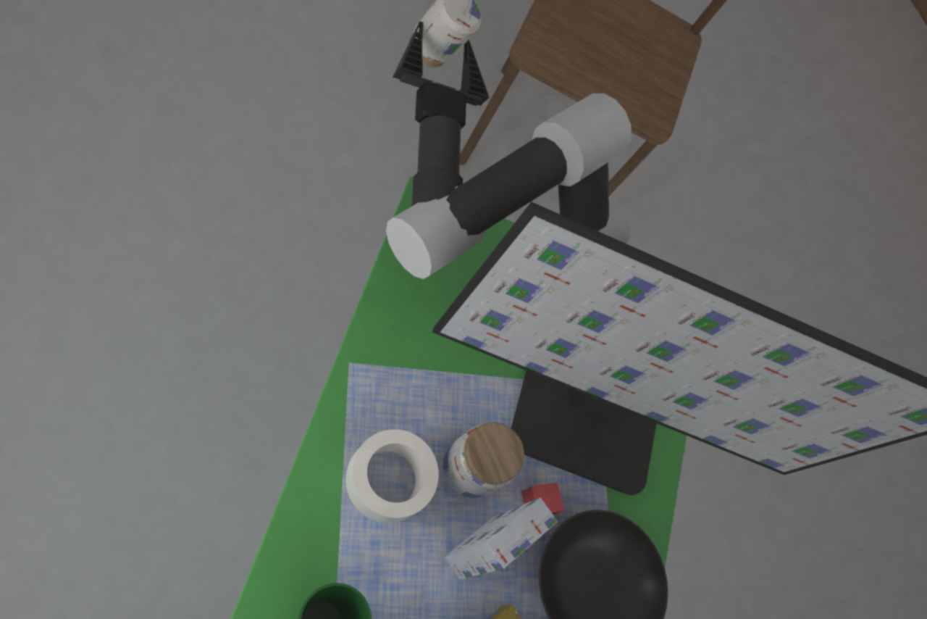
Taking point 621,252 as the reference, how far behind it is the jar @ 447,29 in depth? Use centimetres. 24.3 centimetres
Taking the box @ 501,539 as the closer one, how much farther is point 564,544? Use centimetres. 18.2 centimetres
At what distance from the camera does the monitor @ 666,361 appear? Use centimetres. 93.8 centimetres
Of point 82,135 and point 633,355, is the latter farther from the camera? Answer yes or no. no
